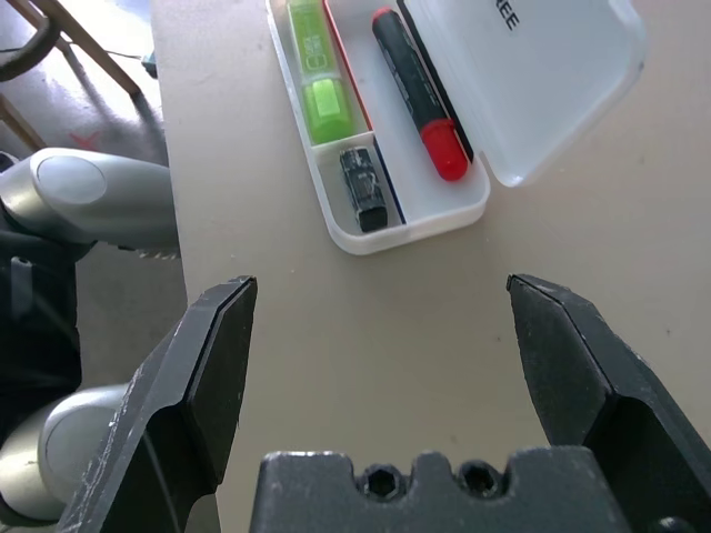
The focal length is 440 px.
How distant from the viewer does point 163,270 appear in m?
1.050

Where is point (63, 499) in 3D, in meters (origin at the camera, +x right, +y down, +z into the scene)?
(-0.195, 0.159, 0.298)

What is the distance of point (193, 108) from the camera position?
0.901ft

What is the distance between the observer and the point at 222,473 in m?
0.089

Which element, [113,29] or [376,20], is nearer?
[376,20]

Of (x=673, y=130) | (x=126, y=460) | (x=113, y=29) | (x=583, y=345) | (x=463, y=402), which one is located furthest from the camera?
(x=113, y=29)

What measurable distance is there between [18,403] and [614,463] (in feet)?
1.229

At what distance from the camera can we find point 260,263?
0.761ft

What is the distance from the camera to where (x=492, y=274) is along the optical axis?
22.0 cm

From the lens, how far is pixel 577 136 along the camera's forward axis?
17.6 centimetres

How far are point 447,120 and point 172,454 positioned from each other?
21.4cm

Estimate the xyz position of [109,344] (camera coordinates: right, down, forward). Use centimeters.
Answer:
(-53.6, 17.3, 97.9)

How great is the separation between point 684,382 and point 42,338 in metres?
0.408

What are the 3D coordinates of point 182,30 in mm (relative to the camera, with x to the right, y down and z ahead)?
(-114, -165, 300)

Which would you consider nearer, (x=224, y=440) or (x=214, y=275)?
(x=224, y=440)

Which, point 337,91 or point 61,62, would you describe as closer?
point 337,91

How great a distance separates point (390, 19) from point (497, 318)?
0.626ft

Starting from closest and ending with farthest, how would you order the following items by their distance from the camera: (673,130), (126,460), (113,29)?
(126,460), (673,130), (113,29)

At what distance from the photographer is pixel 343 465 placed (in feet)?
0.205

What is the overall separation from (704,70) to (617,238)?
0.130 m

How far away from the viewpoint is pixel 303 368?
210 millimetres

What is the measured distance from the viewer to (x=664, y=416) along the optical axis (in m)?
0.072

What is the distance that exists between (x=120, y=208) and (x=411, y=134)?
0.309m
